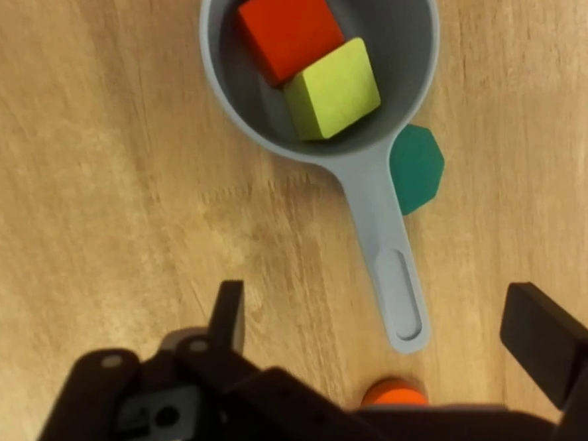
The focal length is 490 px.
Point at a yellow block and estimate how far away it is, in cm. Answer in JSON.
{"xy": [331, 93], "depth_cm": 19.2}
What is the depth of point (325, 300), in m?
0.251
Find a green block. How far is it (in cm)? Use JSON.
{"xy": [417, 163], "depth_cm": 20.1}
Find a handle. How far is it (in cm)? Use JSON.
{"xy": [361, 170], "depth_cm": 17.9}
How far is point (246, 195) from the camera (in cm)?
23.5
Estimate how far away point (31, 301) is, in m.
0.230
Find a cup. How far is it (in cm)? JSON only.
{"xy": [396, 24], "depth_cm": 19.9}
